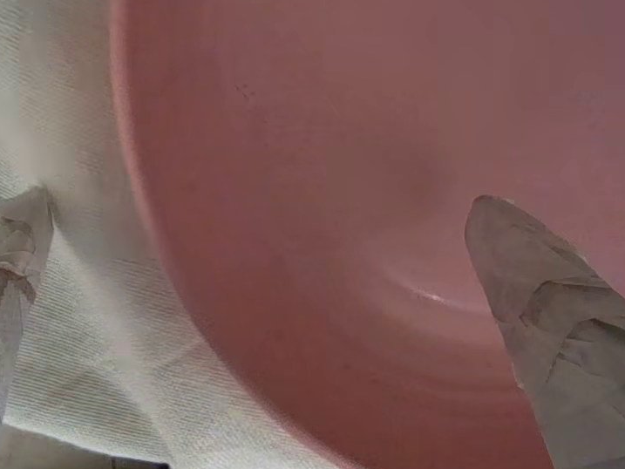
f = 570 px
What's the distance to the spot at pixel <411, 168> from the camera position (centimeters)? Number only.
14.1
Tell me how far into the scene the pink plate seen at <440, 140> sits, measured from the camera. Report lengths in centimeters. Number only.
14.1
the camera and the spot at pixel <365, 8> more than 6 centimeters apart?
yes
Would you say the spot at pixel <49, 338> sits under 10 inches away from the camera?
yes
